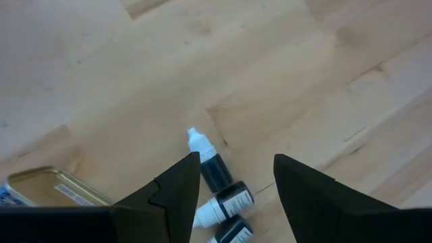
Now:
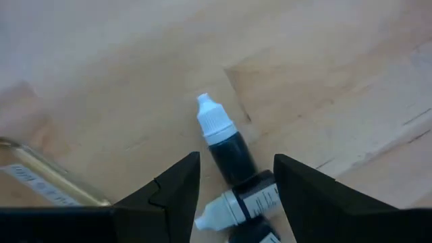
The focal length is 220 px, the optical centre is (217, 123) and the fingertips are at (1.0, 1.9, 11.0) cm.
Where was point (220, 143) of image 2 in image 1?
[205, 162]
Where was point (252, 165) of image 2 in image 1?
[229, 177]
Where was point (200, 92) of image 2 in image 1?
[189, 126]
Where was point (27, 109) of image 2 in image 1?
[66, 144]
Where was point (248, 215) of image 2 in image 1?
[227, 215]
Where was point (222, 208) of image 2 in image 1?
[208, 211]
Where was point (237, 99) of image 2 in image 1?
[217, 129]
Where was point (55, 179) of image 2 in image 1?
[86, 195]
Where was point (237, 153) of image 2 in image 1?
[217, 169]
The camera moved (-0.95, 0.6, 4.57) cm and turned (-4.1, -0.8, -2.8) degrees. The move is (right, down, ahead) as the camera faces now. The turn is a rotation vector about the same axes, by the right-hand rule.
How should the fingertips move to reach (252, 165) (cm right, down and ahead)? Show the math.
Match in image 1: (229, 177)
Lens distortion: small
Without the rotation = (229, 177) rotated by (4.1, 0.8, 2.8) degrees = (230, 161)
Disparity in x = 230 − 252 = -22 px
Pixels from centre = 230 − 217 = 13 px
Depth = (focal length × move right − pixels from centre × move ahead) / disparity = (220 × (-0.95) − 13 × 4.57) / (-22) = (-209 − 59.41) / (-22) = -268.41 / (-22) = 12.2 cm
Right of the camera = (x − centre x) × depth / focal length = (252 − 217) × 12.2 / 220 = 1.9 cm
Down from the camera = (y − centre y) × depth / focal length = (165 − 123) × 12.2 / 220 = 2.3 cm
Offset = (right, down, depth) − fingertips = (1.9, 2.3, 12.2) − (1.0, 1.9, 11.0) = (0.9, 0.4, 1.2) cm
Between the fingers? maybe
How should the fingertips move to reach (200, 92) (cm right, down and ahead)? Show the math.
Match in image 1: (189, 126)
Lens distortion: small
Without the rotation = (189, 126) rotated by (4.1, 0.8, 2.8) degrees = (192, 109)
Disparity in y = 109 − 92 = 17 px
Pixels from centre = 109 − 123 = -14 px
Depth = (focal length × move down − pixels from centre × move ahead) / disparity = (220 × 0.6 − (-14) × 4.57) / 17 = (132 − (-63.98)) / 17 = 195.98 / 17 = 11.5 cm
Right of the camera = (x − centre x) × depth / focal length = (200 − 217) × 11.5 / 220 = -0.9 cm
Down from the camera = (y − centre y) × depth / focal length = (92 − 123) × 11.5 / 220 = -1.6 cm
Offset = (right, down, depth) − fingertips = (-0.9, -1.6, 11.5) − (1.0, 1.9, 11.0) = (-1.9, -3.5, 0.5) cm
Between the fingers? no
